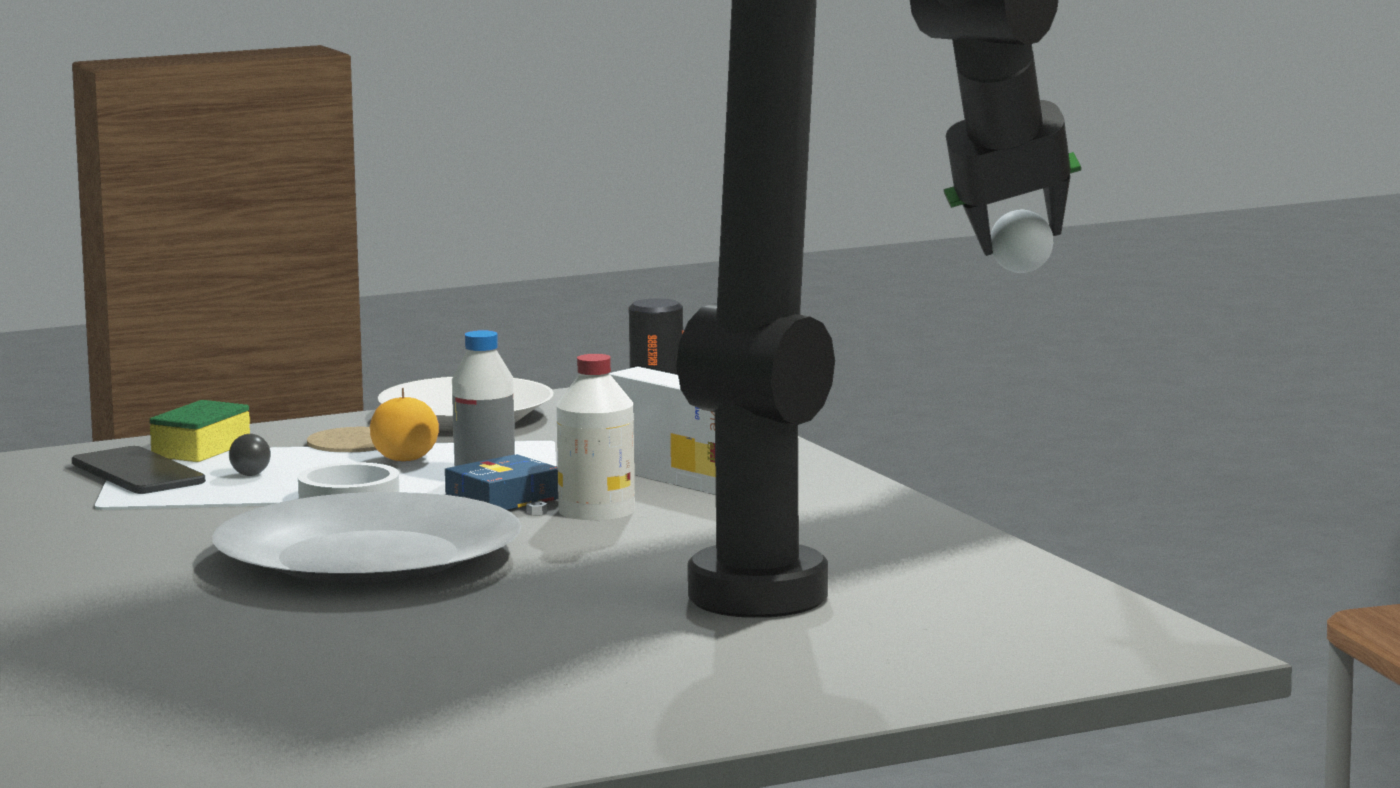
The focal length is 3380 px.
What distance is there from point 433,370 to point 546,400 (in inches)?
150.76

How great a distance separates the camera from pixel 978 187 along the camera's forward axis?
2.950m

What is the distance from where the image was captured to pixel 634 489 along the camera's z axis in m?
3.053

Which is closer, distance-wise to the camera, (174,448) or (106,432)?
(174,448)

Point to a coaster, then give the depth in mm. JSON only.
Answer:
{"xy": [342, 440], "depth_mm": 3305}

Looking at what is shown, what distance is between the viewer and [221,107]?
19.407 ft

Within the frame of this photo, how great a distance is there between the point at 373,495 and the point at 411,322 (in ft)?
15.334

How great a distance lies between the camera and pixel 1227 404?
267.21 inches

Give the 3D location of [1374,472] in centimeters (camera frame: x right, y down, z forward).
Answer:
(124.4, 14.5, 623.8)

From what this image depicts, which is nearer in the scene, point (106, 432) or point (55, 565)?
point (55, 565)

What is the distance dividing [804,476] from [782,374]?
0.498 metres

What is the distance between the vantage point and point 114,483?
3.162 metres

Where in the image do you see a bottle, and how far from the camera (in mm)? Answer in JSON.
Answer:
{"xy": [482, 402], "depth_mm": 3119}

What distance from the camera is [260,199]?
5979 mm

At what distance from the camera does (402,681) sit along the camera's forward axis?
2574mm

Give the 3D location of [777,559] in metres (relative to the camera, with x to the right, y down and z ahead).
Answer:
(0.063, 0.134, 2.740)

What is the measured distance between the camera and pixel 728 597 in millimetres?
2724

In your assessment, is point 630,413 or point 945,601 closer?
point 945,601

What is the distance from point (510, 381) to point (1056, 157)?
556 millimetres
